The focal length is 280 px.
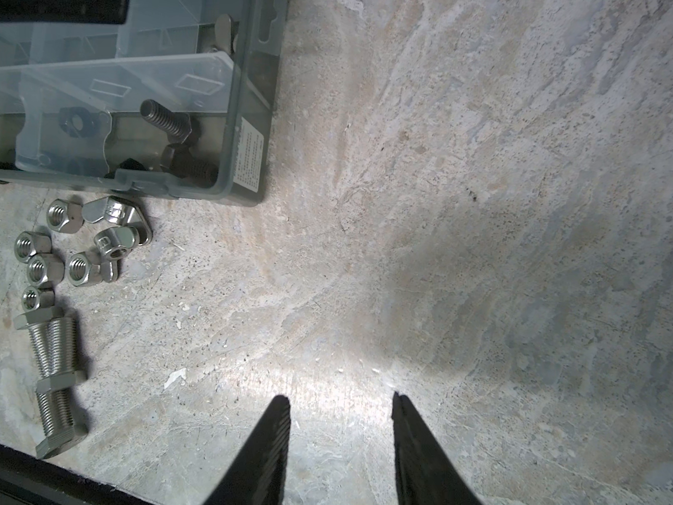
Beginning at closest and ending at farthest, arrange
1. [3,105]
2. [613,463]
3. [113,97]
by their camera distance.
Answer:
[613,463]
[113,97]
[3,105]

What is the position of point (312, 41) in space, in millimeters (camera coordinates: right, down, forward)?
(-17, -137, 194)

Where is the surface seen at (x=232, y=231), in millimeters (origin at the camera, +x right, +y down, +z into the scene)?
(-73, -14, 202)

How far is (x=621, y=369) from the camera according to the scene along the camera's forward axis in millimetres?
141

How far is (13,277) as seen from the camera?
0.256m

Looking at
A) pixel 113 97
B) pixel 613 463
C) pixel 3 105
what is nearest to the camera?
pixel 613 463

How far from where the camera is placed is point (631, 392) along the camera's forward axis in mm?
139

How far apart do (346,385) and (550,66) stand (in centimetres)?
20.8

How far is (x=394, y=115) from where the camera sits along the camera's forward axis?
177 millimetres

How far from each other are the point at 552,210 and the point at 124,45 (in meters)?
0.255

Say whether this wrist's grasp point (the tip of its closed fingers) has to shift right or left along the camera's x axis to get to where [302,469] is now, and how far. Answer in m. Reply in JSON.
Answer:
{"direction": "left", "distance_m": 0.020}

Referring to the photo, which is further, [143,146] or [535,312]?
[143,146]

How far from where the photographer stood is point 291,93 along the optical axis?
0.196 metres

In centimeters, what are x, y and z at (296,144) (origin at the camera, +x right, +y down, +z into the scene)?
(-2.7, -6.9, 19.3)

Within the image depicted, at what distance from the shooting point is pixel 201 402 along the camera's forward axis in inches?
7.86

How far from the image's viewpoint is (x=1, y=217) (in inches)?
10.40

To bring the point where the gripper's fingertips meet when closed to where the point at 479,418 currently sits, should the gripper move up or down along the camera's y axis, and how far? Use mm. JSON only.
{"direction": "down", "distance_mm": 35}

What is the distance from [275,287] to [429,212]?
10.8 cm

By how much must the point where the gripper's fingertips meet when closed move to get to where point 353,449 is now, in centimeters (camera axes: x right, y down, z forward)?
(1.1, 6.1, 7.7)

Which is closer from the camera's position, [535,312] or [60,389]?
[535,312]

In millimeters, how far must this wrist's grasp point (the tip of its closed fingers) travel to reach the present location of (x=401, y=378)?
84

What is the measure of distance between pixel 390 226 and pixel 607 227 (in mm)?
110

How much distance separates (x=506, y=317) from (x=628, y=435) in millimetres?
73

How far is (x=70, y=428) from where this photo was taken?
21.1cm

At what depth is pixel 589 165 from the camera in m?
0.149

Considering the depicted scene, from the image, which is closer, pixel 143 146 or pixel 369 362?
pixel 369 362

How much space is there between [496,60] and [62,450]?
384 mm
